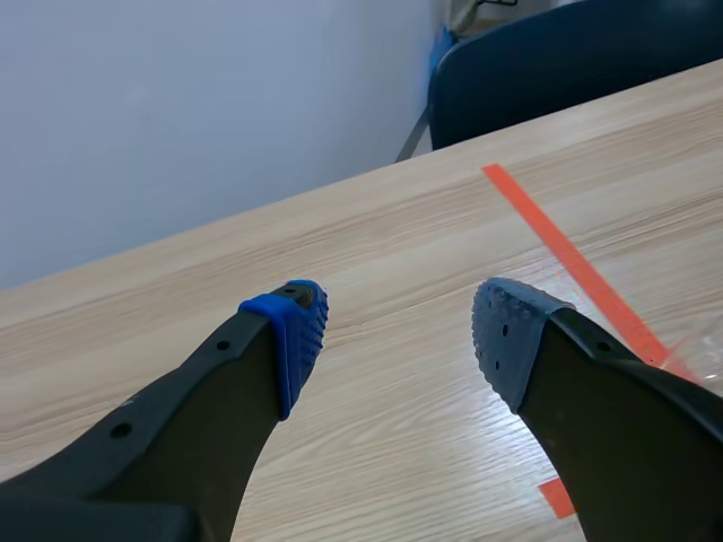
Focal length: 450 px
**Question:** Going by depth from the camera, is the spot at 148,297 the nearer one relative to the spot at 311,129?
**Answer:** Yep.

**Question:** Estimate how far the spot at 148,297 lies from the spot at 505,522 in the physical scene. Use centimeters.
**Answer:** 38.2 centimetres.

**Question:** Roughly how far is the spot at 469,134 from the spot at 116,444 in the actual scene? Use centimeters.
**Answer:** 54.8 centimetres.

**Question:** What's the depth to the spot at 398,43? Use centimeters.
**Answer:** 154.8 centimetres.

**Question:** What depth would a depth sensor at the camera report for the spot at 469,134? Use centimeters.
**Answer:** 54.8 centimetres.

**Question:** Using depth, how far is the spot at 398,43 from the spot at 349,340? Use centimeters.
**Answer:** 148.4 centimetres.

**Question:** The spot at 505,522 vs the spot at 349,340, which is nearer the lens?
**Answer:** The spot at 505,522.

